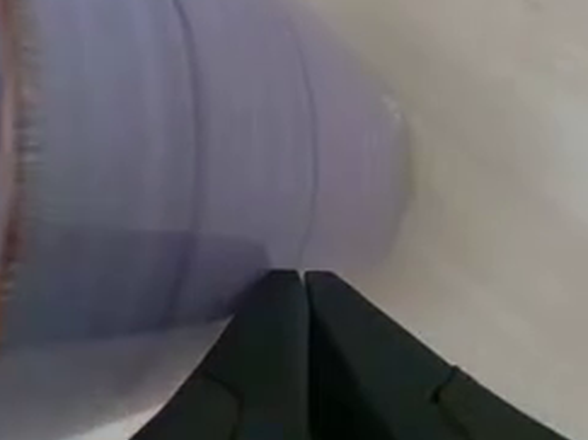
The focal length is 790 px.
<question>please estimate depth for point column 76, row 59
In cm, please.</question>
<answer>8.6cm</answer>
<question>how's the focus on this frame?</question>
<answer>soft and blurry</answer>
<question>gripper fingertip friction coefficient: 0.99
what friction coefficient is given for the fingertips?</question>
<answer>0.99</answer>
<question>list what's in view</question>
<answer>purple rounded object, black gripper tips, pale surface</answer>
<question>which one closer to camera, point column 550, row 288 or the point located at column 257, row 223?</question>
<answer>the point located at column 257, row 223</answer>
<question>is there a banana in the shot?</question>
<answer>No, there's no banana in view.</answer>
